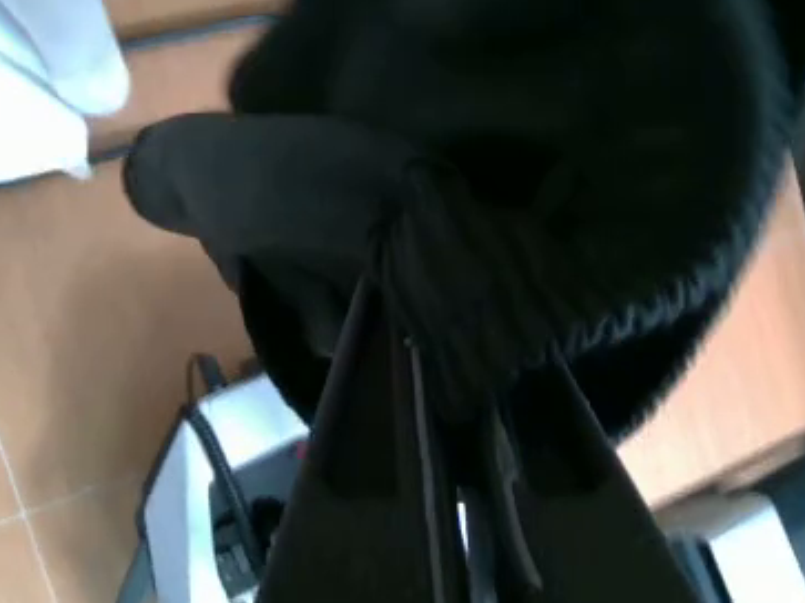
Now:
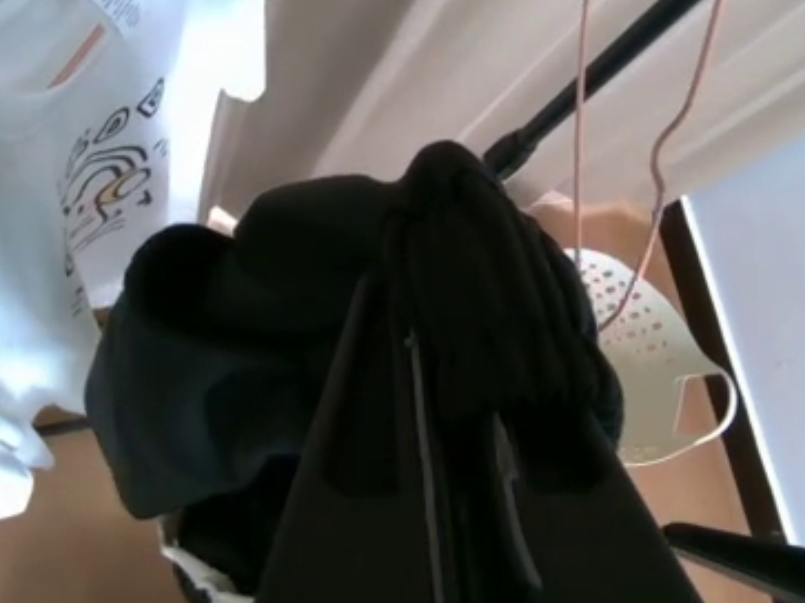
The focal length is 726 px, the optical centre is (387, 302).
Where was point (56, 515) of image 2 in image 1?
[100, 245]
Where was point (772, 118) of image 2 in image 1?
out of view
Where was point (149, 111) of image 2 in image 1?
out of view
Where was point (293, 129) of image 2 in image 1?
out of view
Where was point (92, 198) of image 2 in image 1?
out of view
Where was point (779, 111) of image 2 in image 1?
out of view
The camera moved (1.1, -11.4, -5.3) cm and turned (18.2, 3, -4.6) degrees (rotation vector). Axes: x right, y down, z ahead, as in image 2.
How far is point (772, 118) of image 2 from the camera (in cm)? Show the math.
In image 1: out of view, so can't triangulate
Estimated depth ~ 131.3 cm
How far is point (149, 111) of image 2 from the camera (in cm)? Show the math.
In image 1: out of view, so can't triangulate
Estimated depth ~ 53.7 cm
